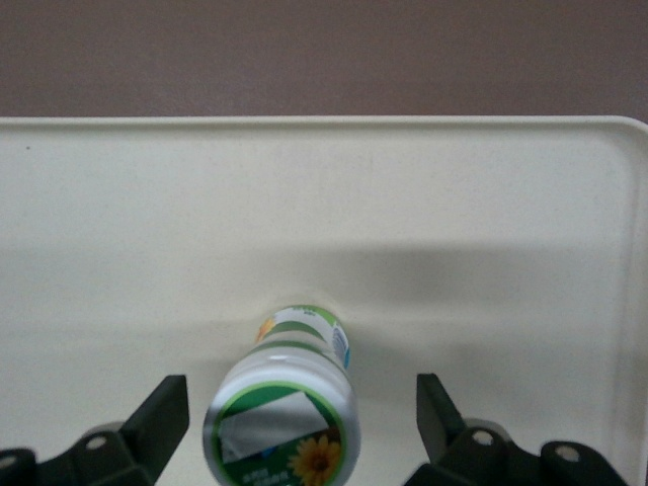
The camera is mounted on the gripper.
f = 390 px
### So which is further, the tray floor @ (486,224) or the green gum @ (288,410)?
My answer is the tray floor.

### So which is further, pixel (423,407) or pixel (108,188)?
My answer is pixel (108,188).

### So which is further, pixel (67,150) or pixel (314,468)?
My answer is pixel (67,150).

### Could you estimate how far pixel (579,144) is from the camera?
Roughly 20.0 cm from the viewpoint.

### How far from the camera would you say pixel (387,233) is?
Estimated at 20.8 cm.

